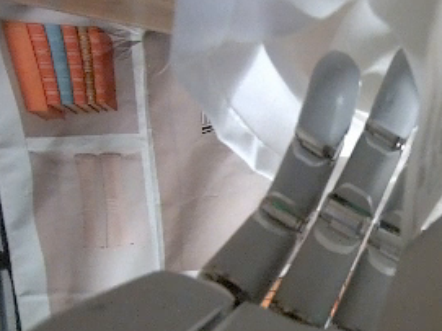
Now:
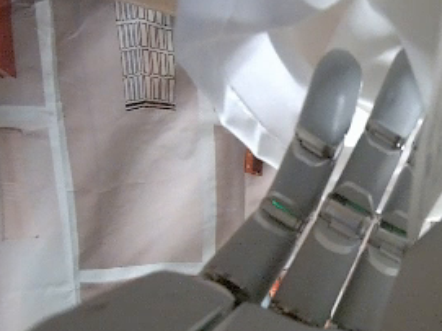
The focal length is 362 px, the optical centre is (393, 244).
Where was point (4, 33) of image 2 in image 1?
[108, 74]
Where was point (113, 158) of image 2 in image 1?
[192, 175]
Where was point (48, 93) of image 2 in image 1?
[141, 122]
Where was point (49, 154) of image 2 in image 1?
[142, 173]
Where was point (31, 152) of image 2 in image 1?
[128, 172]
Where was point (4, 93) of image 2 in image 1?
[107, 124]
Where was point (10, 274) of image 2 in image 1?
[112, 276]
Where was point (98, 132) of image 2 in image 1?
[180, 153]
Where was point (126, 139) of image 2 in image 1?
[202, 158]
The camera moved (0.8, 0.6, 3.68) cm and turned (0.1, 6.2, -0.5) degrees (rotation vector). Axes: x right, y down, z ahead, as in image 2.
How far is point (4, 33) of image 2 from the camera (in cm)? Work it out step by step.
Same point in image 1: (108, 74)
Lens distortion: small, but non-square pixels can throw off triangulation
Depth by eye ~ 43.9 cm
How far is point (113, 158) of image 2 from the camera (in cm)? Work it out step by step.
Same point in image 1: (192, 175)
Lens distortion: small, but non-square pixels can throw off triangulation
Depth by eye ~ 49.1 cm
